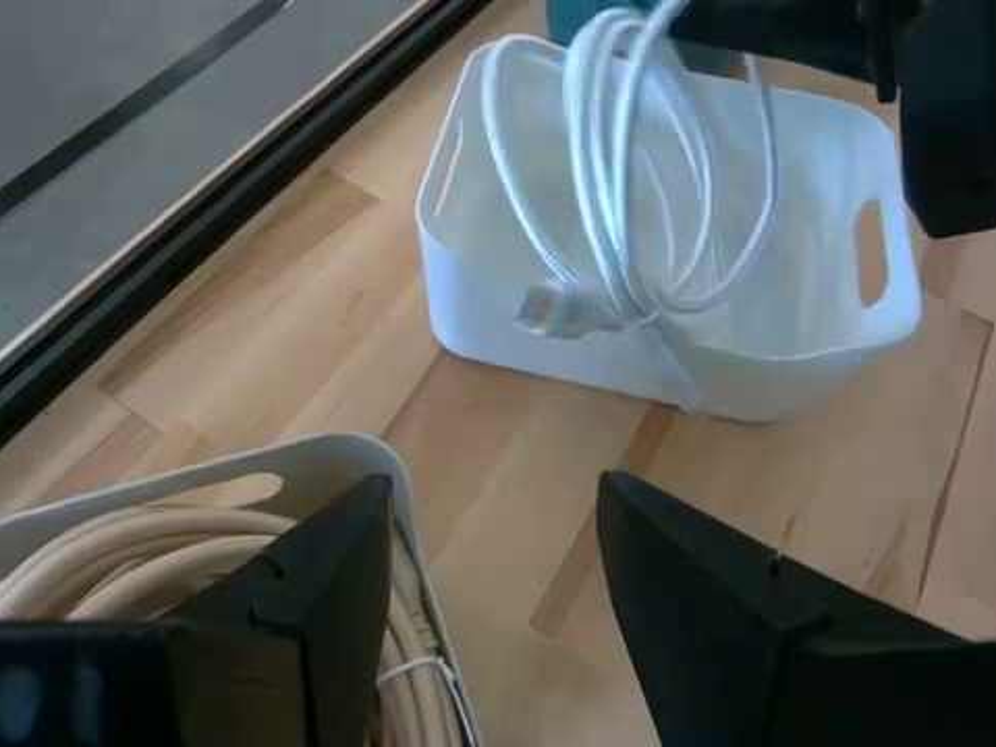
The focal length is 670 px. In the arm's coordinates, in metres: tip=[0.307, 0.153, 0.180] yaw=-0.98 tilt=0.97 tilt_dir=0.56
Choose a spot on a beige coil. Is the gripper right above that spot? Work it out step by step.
Beige coil: at (121, 571)
Going straight down, the gripper lands at: (456, 662)
Gap right in the image ≈ -0.091 m
Gap up in the image ≈ 0.014 m
Image right, in the arm's axes = (cos(yaw), sin(yaw)) = (cos(-0.98), sin(-0.98)) = (0.557, -0.830)
Image up, in the arm's axes = (-sin(yaw), cos(yaw)) = (0.830, 0.557)
Move = gap right · image right + gap up · image up = -0.091 · (0.557, -0.830) + 0.014 · (0.830, 0.557) = (-0.039, 0.083) m
New position = tip + move = (0.307, 0.153) + (-0.039, 0.083) = (0.268, 0.236) m
Distance to move = √((-0.039)² + 0.083²) = 0.092 m
Lined up (within 0.02 m)? 0.092 ≥ 0.02, so no
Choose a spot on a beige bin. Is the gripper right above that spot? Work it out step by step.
Beige bin: at (318, 467)
Going straight down, the gripper lands at: (456, 662)
Gap right in the image ≈ -0.045 m
Gap up in the image ≈ 0.054 m
Image right, in the arm's axes = (cos(yaw), sin(yaw)) = (cos(-0.98), sin(-0.98)) = (0.557, -0.830)
Image up, in the arm's axes = (-sin(yaw), cos(yaw)) = (0.830, 0.557)
Move = gap right · image right + gap up · image up = -0.045 · (0.557, -0.830) + 0.054 · (0.830, 0.557) = (0.020, 0.067) m
New position = tip + move = (0.307, 0.153) + (0.020, 0.067) = (0.327, 0.220) m
Distance to move = √(0.020² + 0.067²) = 0.070 m
Lined up (within 0.02 m)? 0.070 ≥ 0.02, so no
